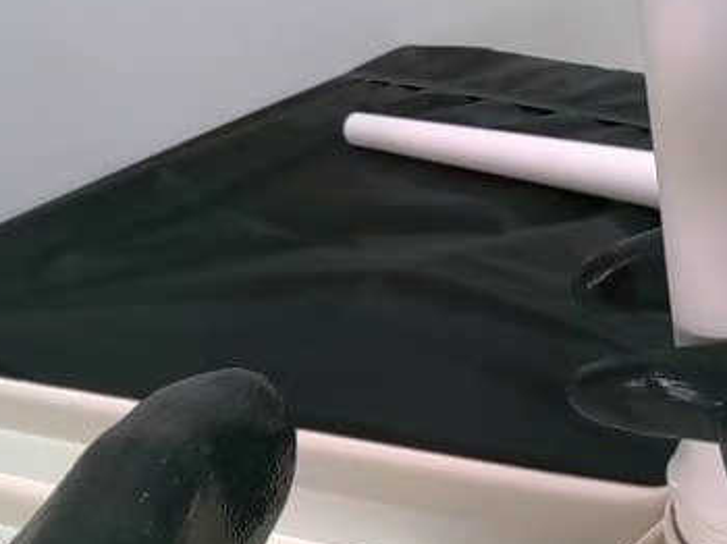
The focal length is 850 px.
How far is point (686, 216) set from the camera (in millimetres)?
207

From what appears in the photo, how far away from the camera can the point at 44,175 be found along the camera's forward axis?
63.3cm

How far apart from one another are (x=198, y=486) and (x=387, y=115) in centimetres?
72.6

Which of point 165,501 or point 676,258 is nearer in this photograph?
point 165,501

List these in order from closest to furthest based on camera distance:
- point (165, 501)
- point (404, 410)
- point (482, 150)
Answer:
point (165, 501)
point (404, 410)
point (482, 150)

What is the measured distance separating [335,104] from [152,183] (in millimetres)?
209

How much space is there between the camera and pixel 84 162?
656 mm

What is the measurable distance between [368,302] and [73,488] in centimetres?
41.3

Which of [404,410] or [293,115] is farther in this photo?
[293,115]

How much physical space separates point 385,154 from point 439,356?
0.308 m

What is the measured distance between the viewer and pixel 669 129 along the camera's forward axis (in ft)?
0.655

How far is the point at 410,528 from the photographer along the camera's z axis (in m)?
0.303

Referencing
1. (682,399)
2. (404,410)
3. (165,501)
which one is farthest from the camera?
(404,410)

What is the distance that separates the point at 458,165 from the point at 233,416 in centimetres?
55.8

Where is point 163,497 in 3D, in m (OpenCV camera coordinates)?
(-0.016, 0.018, 0.069)

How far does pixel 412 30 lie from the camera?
34.04 inches

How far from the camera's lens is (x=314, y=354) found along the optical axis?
444mm

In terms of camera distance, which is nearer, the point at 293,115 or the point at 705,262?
the point at 705,262

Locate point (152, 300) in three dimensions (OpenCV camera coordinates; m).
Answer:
(-0.126, 0.018, 0.519)

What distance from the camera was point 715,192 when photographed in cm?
19.8

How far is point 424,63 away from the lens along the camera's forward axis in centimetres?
86.2

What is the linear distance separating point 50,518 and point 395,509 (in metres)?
0.258

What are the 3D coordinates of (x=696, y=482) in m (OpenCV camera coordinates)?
(0.099, 0.063, 0.240)
